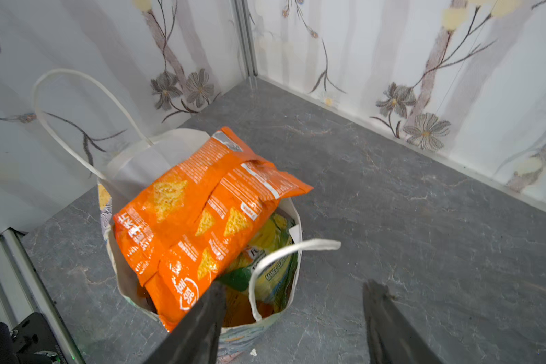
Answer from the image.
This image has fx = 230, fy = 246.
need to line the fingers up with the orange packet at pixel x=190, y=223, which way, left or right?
The side of the gripper that the orange packet at pixel x=190, y=223 is on is the left.
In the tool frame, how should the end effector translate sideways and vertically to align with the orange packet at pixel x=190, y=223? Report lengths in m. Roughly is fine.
The in-plane displacement from the gripper axis to the orange packet at pixel x=190, y=223 amounts to 0.08 m left and 0.04 m down.
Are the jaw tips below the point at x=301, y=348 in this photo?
No.
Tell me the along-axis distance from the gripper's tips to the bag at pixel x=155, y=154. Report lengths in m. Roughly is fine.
Counting only the direction the gripper points, the bag at pixel x=155, y=154 is ahead of the jaw tips by 0.21 m.
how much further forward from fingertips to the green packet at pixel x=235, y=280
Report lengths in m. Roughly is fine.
The along-axis distance from the fingertips to the green packet at pixel x=235, y=280 works out to 0.09 m.
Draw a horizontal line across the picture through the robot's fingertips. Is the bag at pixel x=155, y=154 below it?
No.
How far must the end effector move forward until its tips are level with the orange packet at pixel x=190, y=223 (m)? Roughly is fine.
Measured along the approach axis, the fingertips are short of the orange packet at pixel x=190, y=223 by 0.09 m.
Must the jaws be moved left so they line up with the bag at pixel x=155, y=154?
yes
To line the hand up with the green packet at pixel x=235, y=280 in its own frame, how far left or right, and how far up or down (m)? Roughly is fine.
The sideways and vertical offset from the gripper's axis to the green packet at pixel x=235, y=280 is 0.05 m left and 0.11 m down.
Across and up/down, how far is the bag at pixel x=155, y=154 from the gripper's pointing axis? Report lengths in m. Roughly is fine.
The alignment correction needed for the bag at pixel x=155, y=154 in gripper coordinates is 0.17 m left and 0.04 m down.
